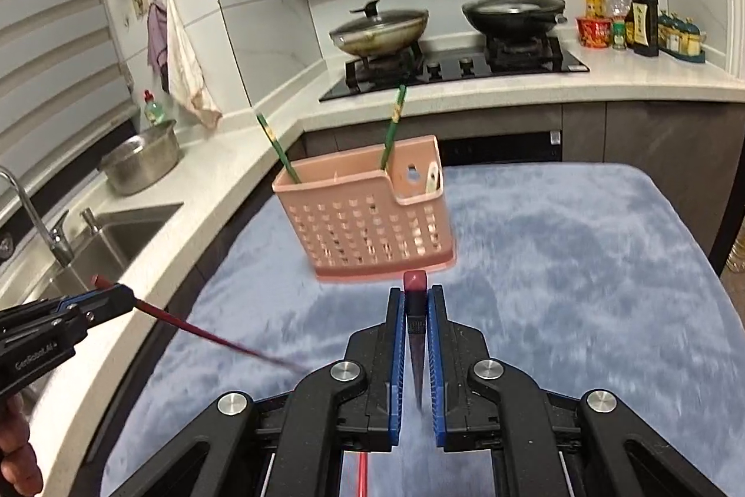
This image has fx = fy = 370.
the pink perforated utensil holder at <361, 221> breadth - 7.1 inches
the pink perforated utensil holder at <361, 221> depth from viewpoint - 15.9 inches
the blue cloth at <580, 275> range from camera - 14.7 inches
